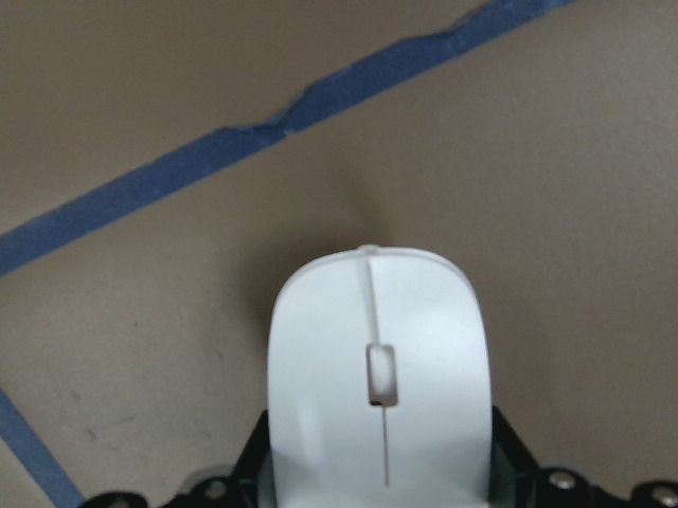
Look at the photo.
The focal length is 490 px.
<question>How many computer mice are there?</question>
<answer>There is one computer mouse.</answer>
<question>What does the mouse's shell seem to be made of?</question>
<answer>It seems to be made of plastic.</answer>
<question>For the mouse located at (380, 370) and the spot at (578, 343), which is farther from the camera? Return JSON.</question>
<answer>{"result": "spot at (578, 343)"}</answer>
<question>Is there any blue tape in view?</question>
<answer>Yes, there is blue tape on the surface.</answer>
